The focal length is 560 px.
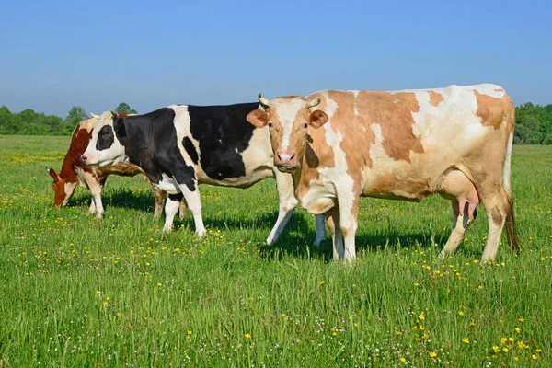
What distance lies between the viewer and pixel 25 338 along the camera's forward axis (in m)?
4.48

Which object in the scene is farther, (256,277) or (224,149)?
(224,149)

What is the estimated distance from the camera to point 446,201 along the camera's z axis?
13.4 metres

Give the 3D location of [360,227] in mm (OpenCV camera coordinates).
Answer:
(1500, 779, 9961)

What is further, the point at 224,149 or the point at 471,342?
the point at 224,149

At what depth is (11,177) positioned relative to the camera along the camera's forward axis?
19.9m

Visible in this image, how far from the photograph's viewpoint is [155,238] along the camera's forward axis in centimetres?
913

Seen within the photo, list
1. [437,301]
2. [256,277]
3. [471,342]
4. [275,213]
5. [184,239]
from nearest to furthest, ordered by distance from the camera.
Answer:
[471,342]
[437,301]
[256,277]
[184,239]
[275,213]

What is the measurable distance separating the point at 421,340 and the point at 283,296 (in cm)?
149

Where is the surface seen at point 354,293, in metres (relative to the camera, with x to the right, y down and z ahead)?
(0.76, 1.06, 5.43)

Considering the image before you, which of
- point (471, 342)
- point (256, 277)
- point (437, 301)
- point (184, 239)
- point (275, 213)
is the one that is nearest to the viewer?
point (471, 342)

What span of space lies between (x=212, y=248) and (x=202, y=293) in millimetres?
2457

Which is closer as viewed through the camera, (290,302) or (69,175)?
(290,302)

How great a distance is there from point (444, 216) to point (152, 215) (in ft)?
20.1

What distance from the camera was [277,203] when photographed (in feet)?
43.6

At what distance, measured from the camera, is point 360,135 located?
701 centimetres

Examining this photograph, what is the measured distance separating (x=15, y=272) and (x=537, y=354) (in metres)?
5.78

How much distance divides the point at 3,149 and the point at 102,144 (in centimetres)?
2944

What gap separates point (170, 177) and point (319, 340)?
21.9 ft

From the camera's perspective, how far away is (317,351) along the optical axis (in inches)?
167

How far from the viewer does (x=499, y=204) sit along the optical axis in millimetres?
7270

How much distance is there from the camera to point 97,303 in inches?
208

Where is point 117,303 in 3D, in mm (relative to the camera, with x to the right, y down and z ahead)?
(-1525, 1145, 5371)
